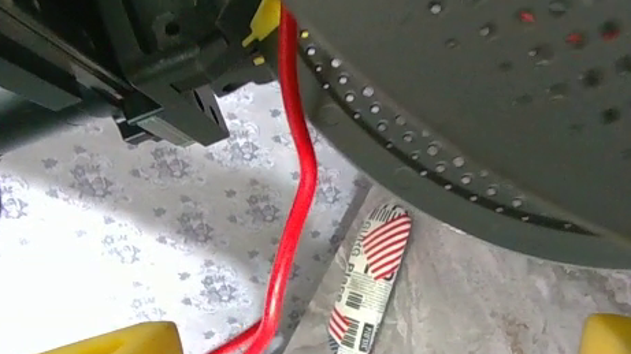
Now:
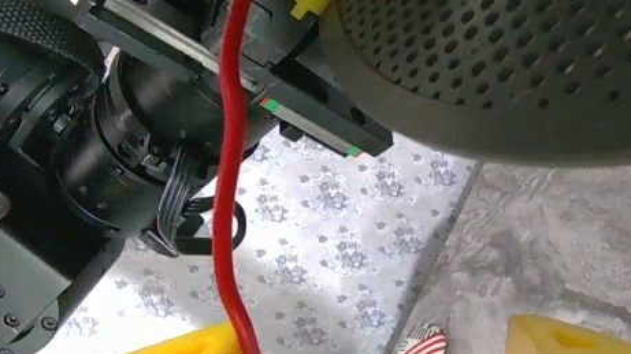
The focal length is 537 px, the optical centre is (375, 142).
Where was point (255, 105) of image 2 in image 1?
moved
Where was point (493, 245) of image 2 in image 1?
hidden
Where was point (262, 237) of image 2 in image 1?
hidden
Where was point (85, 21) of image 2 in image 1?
moved
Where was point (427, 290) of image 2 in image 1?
hidden
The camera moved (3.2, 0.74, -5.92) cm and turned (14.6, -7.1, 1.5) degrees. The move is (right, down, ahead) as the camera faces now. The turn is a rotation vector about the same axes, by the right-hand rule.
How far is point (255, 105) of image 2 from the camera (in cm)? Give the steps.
In image 1: it moved, so can't triangulate
Depth ≈ 16.7 cm
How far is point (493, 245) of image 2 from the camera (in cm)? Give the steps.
In image 1: hidden, so can't triangulate
Depth ≈ 61.7 cm
